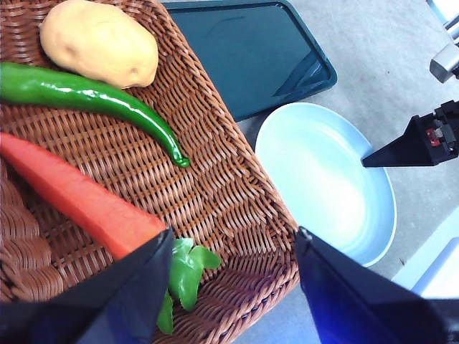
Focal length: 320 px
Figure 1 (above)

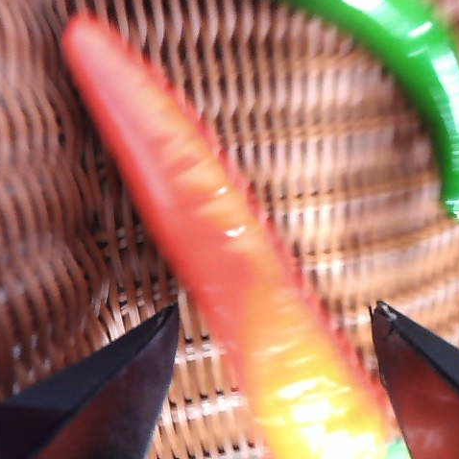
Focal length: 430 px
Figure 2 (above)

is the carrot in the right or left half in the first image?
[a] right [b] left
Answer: b
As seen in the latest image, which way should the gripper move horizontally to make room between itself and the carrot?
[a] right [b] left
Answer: b
